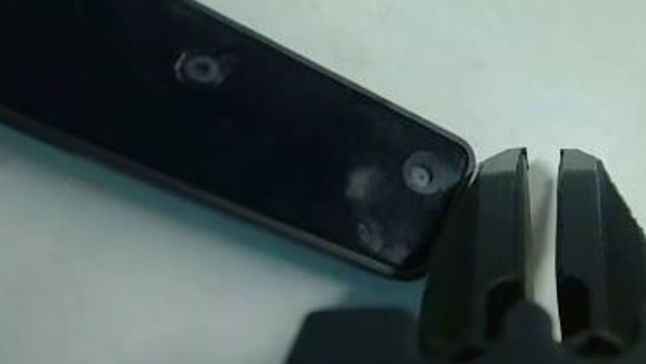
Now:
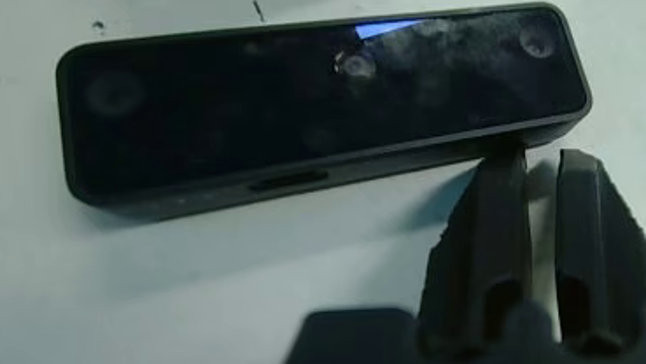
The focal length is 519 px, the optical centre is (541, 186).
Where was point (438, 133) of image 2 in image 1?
moved
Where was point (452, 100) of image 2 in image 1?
moved
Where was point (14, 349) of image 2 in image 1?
out of view
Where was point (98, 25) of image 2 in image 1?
out of view
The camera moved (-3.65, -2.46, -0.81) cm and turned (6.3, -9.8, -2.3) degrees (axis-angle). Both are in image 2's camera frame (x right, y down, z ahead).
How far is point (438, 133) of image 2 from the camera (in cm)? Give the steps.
Match in image 1: it moved, so can't triangulate
Estimated depth ≈ 9.8 cm
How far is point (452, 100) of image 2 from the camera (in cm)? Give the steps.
Match in image 1: it moved, so can't triangulate
Estimated depth ≈ 10.0 cm
